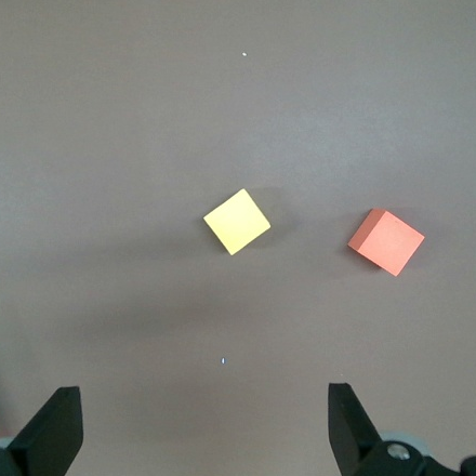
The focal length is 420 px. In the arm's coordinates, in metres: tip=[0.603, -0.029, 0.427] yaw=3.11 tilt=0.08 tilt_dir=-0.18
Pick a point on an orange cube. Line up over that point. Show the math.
Orange cube: pixel (385, 238)
Spot straight below the gripper: (247, 250)
Offset right in the picture ~ 0.176 m
Offset up in the picture ~ 0.022 m
Picture right, in the arm's axes = (cos(yaw), sin(yaw)) = (cos(3.11), sin(3.11)) = (-1.000, 0.032)
Picture up, in the arm's axes = (-sin(yaw), cos(yaw)) = (-0.032, -1.000)
Move = offset right * picture right + offset up * picture up = 0.176 * (-1.000, 0.032) + 0.022 * (-0.032, -1.000) = (-0.177, -0.016) m
New position = tip + move = (0.603, -0.029) + (-0.177, -0.016) = (0.426, -0.045) m
Distance to move = sqrt((-0.177)**2 + (-0.016)**2) = 0.178 m
Lined up before the move (within 0.02 m)? 0.178 >= 0.02, so no
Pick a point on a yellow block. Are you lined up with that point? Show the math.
Yellow block: pixel (236, 221)
Spot straight below the gripper: (247, 250)
Offset right in the picture ~ -0.011 m
Offset up in the picture ~ 0.045 m
Picture right, in the arm's axes = (cos(yaw), sin(yaw)) = (cos(3.11), sin(3.11)) = (-1.000, 0.032)
Picture up, in the arm's axes = (-sin(yaw), cos(yaw)) = (-0.032, -1.000)
Move = offset right * picture right + offset up * picture up = -0.011 * (-1.000, 0.032) + 0.045 * (-0.032, -1.000) = (0.010, -0.045) m
New position = tip + move = (0.603, -0.029) + (0.010, -0.045) = (0.613, -0.074) m
Distance to move = sqrt(0.010**2 + (-0.045)**2) = 0.046 m
Lined up (within 0.02 m)? 0.046 >= 0.02, so no
